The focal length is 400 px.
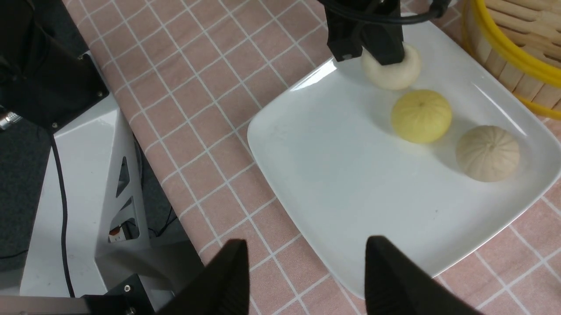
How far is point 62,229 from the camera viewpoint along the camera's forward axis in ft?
1.899

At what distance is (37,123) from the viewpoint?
1.606ft

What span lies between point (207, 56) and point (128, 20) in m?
0.145

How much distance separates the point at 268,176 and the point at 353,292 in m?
0.145

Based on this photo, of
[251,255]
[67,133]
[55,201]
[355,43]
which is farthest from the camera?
[55,201]

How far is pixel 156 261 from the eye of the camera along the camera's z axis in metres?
0.685

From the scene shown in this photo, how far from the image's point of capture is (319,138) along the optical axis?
433 millimetres

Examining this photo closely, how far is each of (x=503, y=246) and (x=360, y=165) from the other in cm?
14.9

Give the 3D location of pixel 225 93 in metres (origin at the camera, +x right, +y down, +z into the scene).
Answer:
(-0.077, -0.087, 0.484)

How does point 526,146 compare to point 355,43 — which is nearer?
point 355,43

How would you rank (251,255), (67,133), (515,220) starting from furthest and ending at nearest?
(67,133) → (251,255) → (515,220)

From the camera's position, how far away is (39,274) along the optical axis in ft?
1.934

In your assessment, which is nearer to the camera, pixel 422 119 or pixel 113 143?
pixel 422 119

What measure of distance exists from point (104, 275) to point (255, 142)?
33.3cm

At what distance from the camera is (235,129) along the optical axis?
1.528 feet

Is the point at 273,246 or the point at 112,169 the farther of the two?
the point at 112,169

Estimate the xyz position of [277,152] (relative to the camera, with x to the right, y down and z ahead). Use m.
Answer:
(-0.013, -0.014, 0.438)

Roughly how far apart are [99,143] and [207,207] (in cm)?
20.2

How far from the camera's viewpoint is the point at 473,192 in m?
0.379

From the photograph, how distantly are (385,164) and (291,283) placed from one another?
0.153 m

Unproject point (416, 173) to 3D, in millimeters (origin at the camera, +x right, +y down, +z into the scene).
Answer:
(127, 8, 397)

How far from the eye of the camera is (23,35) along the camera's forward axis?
412 millimetres

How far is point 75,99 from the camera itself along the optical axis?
0.501 meters
